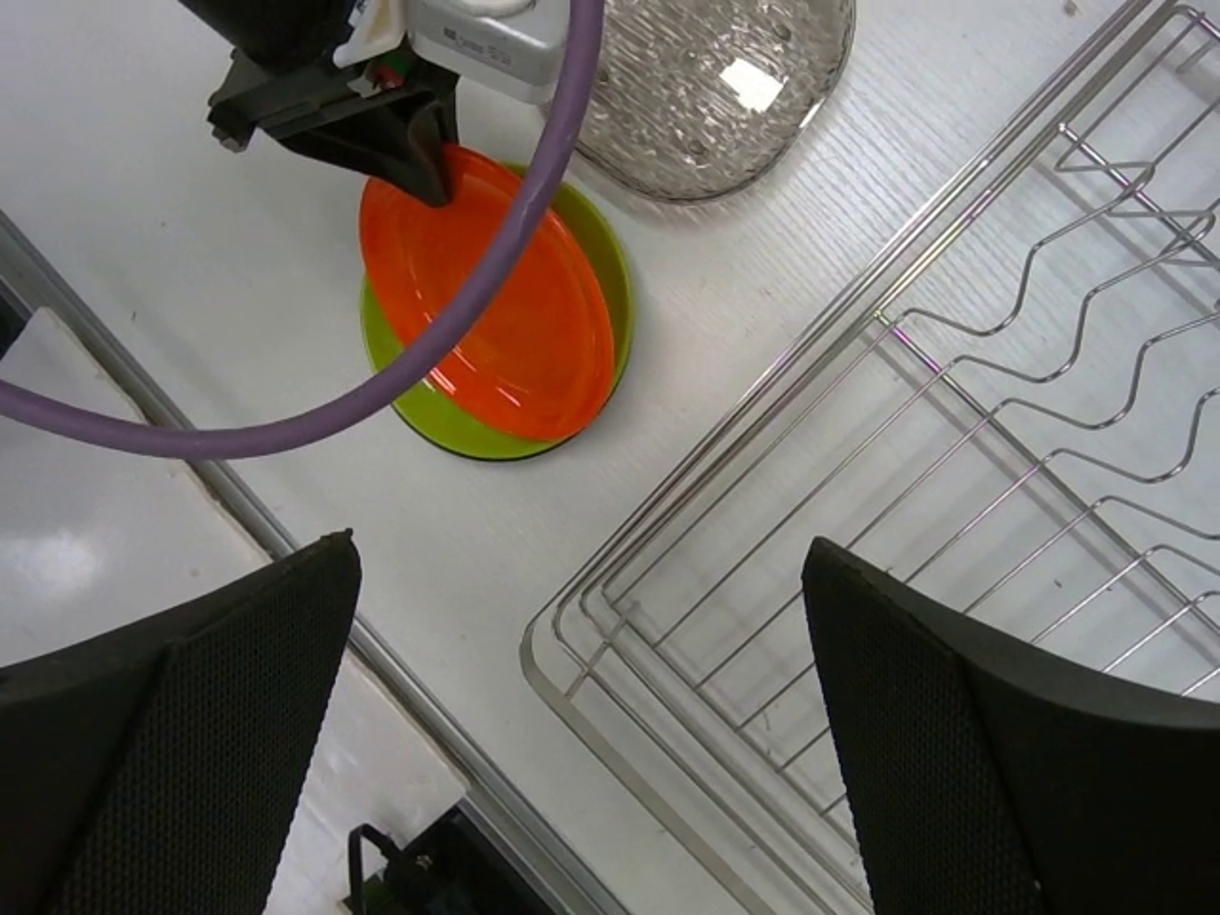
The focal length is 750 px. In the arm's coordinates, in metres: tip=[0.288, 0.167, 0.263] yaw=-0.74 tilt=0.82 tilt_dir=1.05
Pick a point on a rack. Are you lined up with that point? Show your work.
Rack: at (994, 420)
Going straight down, the gripper lands at: (705, 460)
Gap right in the image ≈ 0.139 m
Gap up in the image ≈ 0.024 m
Image right, in the arm's axes = (cos(yaw), sin(yaw)) = (cos(-0.74), sin(-0.74)) = (0.738, -0.674)
Image up, in the arm's axes = (-sin(yaw), cos(yaw)) = (0.674, 0.738)
Move = gap right * image right + gap up * image up = 0.139 * (0.738, -0.674) + 0.024 * (0.674, 0.738) = (0.119, -0.076) m
New position = tip + move = (0.288, 0.167) + (0.119, -0.076) = (0.407, 0.091) m
Length of the move = sqrt(0.119^2 + (-0.076)^2) = 0.141 m
Lined up (within 0.02 m)? 0.141 >= 0.02, so no
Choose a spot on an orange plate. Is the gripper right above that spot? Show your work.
Orange plate: at (530, 372)
Going straight down, the gripper lands at: (705, 460)
Gap right in the image ≈ -0.090 m
Gap up in the image ≈ 0.045 m
Image right, in the arm's axes = (cos(yaw), sin(yaw)) = (cos(-0.74), sin(-0.74)) = (0.738, -0.674)
Image up, in the arm's axes = (-sin(yaw), cos(yaw)) = (0.674, 0.738)
Move = gap right * image right + gap up * image up = -0.090 * (0.738, -0.674) + 0.045 * (0.674, 0.738) = (-0.036, 0.094) m
New position = tip + move = (0.288, 0.167) + (-0.036, 0.094) = (0.252, 0.261) m
Length of the move = sqrt((-0.036)^2 + 0.094^2) = 0.101 m
Lined up (within 0.02 m)? 0.101 >= 0.02, so no
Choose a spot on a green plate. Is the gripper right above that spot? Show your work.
Green plate: at (426, 408)
Going straight down, the gripper lands at: (705, 460)
Gap right in the image ≈ -0.152 m
Gap up in the image ≈ 0.025 m
Image right, in the arm's axes = (cos(yaw), sin(yaw)) = (cos(-0.74), sin(-0.74)) = (0.738, -0.674)
Image up, in the arm's axes = (-sin(yaw), cos(yaw)) = (0.674, 0.738)
Move = gap right * image right + gap up * image up = -0.152 * (0.738, -0.674) + 0.025 * (0.674, 0.738) = (-0.095, 0.121) m
New position = tip + move = (0.288, 0.167) + (-0.095, 0.121) = (0.193, 0.288) m
Length of the move = sqrt((-0.095)^2 + 0.121^2) = 0.154 m
Lined up (within 0.02 m)? 0.154 >= 0.02, so no
